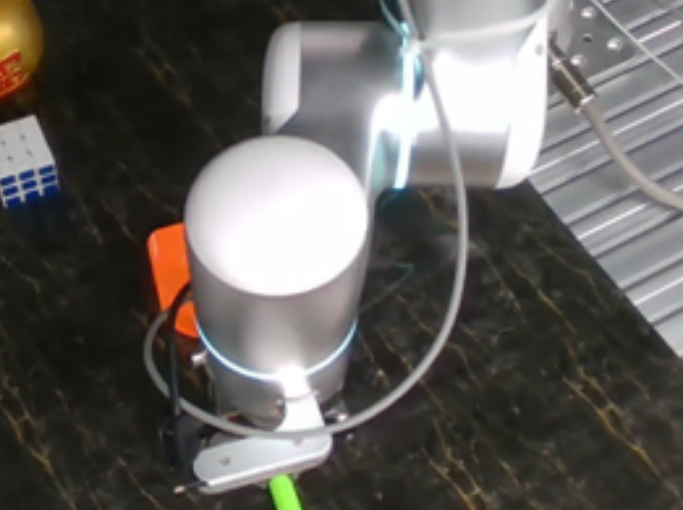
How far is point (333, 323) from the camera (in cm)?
66.2
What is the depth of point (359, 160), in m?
0.601
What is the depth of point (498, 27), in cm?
66.1
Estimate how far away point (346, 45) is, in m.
0.695
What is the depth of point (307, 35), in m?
0.704
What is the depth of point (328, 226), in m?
0.583
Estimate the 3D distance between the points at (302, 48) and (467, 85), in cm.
9.6
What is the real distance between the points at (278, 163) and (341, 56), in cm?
12.4
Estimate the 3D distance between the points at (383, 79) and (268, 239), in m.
0.151
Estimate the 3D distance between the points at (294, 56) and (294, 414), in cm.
22.7
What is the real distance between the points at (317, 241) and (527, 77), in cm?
18.3
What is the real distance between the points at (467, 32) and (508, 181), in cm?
10.2
